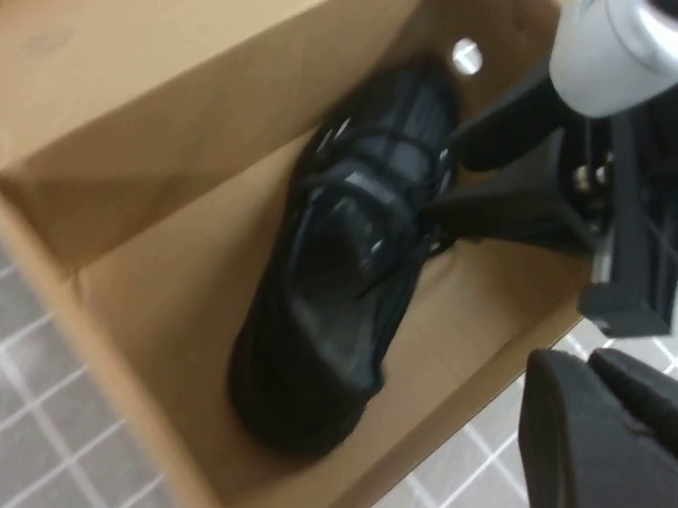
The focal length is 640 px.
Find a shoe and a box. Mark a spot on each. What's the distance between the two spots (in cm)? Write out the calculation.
Shoe: at (354, 243), depth: about 35.4 cm
Box: at (159, 119), depth: about 33.4 cm
Difference in the image plane: about 12.0 cm
Depth difference = 35.4 - 33.4 = 2.0 cm
Distance = sqrt(difference in the image plane^2 + depth difference^2) = sqrt(12.0^2 + 2.0^2) = 12.2 cm
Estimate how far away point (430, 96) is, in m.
0.429
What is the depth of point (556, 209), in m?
0.208
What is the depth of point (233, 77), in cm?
34.8
